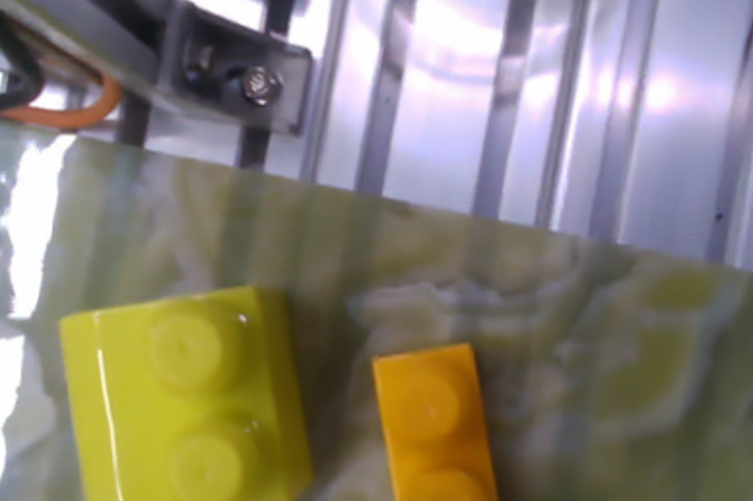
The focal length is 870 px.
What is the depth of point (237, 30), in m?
0.273
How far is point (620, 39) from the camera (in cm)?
29.4
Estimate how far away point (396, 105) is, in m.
0.292
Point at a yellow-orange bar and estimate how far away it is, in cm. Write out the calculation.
Position in the image: (425, 379)
Edge pixels: (393, 476), (490, 459)
Size in pixels = sqrt((490 - 393)**2 + (476 - 459)**2) = 98 px
Real size ~ 3.0 cm
Distance = focal length * real size / size in pixels = 870 * 3.0 / 98 = 26.6 cm
